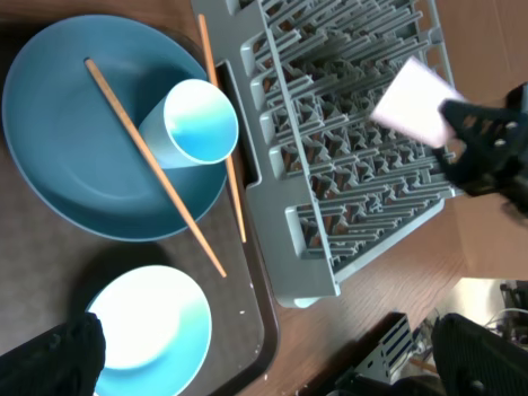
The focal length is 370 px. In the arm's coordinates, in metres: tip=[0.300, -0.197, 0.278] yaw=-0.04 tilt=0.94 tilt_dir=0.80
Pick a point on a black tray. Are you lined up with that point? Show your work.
Black tray: at (8, 269)
Spot straight below the gripper: (35, 289)
Error right in the image ≈ -0.021 m
Error up in the image ≈ 0.017 m
Image right, in the arm's axes = (cos(yaw), sin(yaw)) = (cos(-0.04), sin(-0.04)) = (0.999, -0.040)
Image up, in the arm's axes = (-sin(yaw), cos(yaw)) = (0.040, 0.999)
Move = error right × image right + error up × image up = -0.021 × (0.999, -0.040) + 0.017 × (0.040, 0.999) = (-0.020, 0.018) m
New position = tip + move = (0.300, -0.197) + (-0.020, 0.018) = (0.280, -0.179) m
Distance to move = √((-0.020)² + 0.018²) = 0.027 m
Lined up (within 0.02 m)? 0.027 ≥ 0.02, so no
